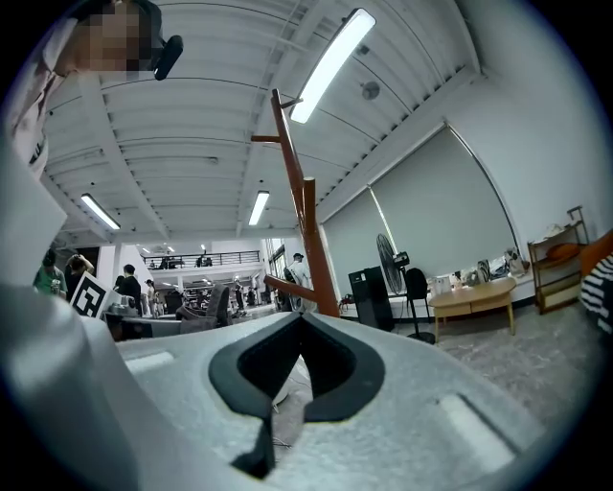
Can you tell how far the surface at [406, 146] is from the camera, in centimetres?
171.6 cm
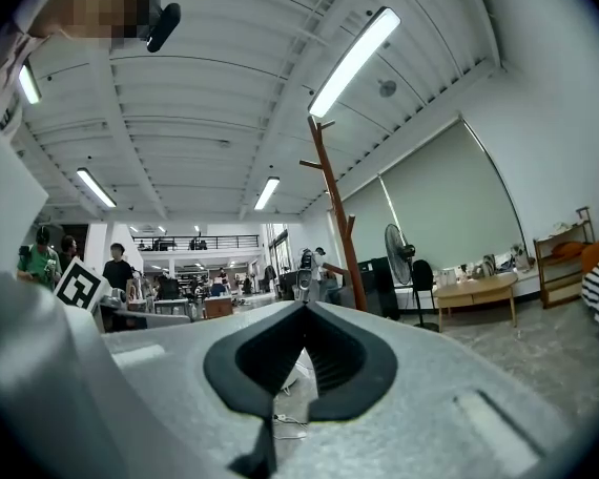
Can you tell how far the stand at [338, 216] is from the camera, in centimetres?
49.4 cm
